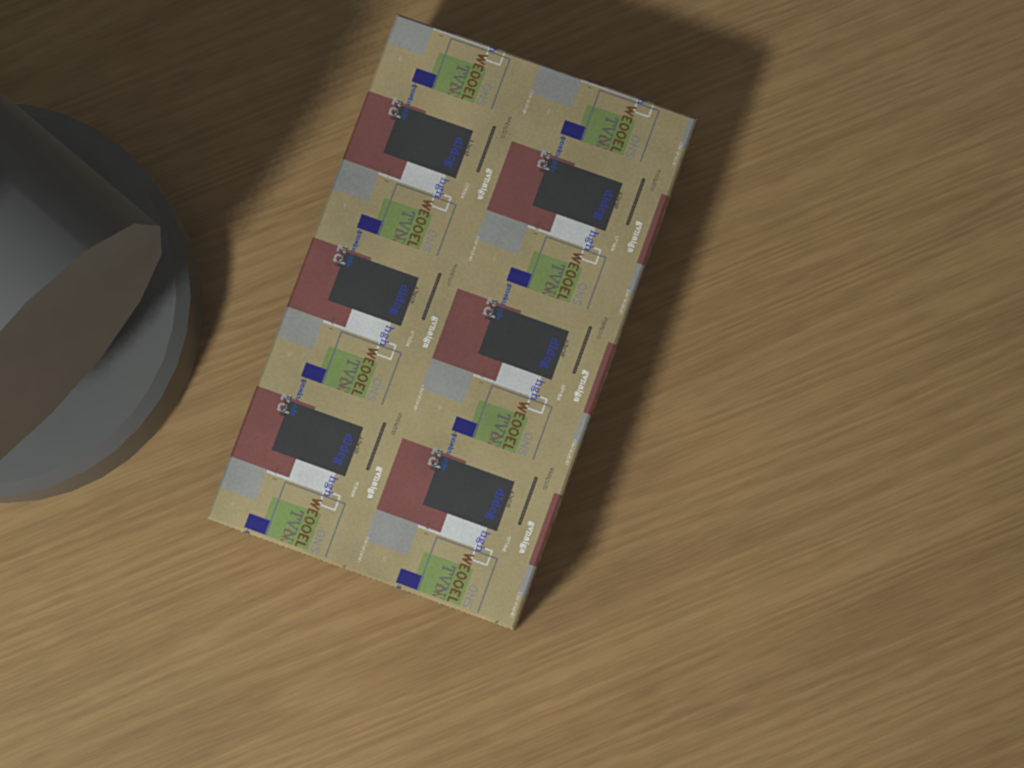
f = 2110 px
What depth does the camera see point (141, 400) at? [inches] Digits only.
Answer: 26.9
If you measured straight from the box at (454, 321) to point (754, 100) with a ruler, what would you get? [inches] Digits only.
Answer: 5.7
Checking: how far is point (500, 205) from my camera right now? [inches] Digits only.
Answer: 26.3
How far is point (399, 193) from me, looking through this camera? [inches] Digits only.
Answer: 26.3
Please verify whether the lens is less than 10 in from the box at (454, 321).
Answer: nope
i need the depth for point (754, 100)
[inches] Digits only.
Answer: 28.7
